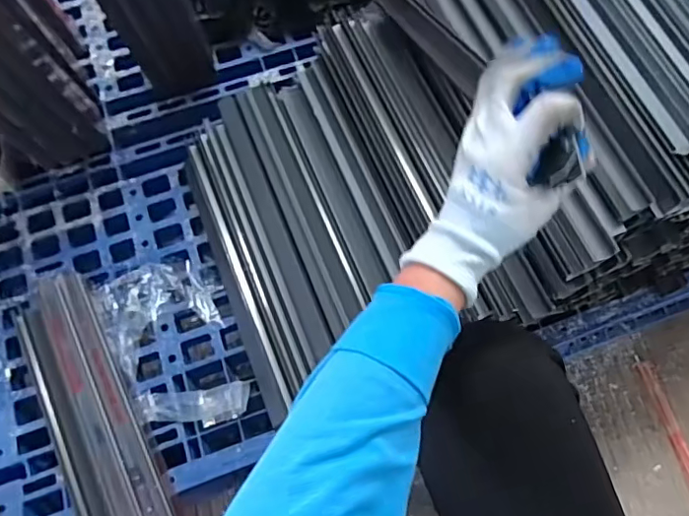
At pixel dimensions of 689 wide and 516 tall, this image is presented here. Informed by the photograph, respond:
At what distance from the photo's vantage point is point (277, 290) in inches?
27.07

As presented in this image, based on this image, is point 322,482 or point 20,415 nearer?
point 322,482

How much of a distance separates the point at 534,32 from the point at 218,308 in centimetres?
52.6

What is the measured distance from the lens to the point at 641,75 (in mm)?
539

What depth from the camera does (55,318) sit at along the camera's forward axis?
77.3cm

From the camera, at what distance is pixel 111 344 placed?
2.573 ft

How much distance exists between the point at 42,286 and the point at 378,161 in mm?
509

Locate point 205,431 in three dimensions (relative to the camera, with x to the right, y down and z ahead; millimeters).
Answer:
(-172, 225, 724)

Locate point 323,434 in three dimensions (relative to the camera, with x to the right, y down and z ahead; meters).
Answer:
(-0.010, 0.100, 0.306)

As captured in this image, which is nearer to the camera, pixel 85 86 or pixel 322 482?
pixel 322 482

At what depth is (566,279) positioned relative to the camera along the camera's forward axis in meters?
0.49

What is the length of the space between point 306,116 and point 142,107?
367 mm

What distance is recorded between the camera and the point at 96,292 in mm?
828

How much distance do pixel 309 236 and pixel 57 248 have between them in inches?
16.28

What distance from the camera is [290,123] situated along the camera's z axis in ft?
2.39

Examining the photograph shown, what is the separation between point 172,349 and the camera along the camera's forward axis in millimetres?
780

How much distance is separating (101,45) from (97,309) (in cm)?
47.4

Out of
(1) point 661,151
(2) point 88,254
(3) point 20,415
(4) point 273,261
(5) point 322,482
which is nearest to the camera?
(5) point 322,482

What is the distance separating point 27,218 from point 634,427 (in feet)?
3.13

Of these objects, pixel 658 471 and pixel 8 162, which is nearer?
pixel 658 471

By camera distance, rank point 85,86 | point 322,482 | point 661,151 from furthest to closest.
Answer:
1. point 85,86
2. point 661,151
3. point 322,482

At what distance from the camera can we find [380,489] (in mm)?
308

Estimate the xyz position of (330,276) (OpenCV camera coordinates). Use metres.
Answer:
(-0.012, 0.023, 0.645)
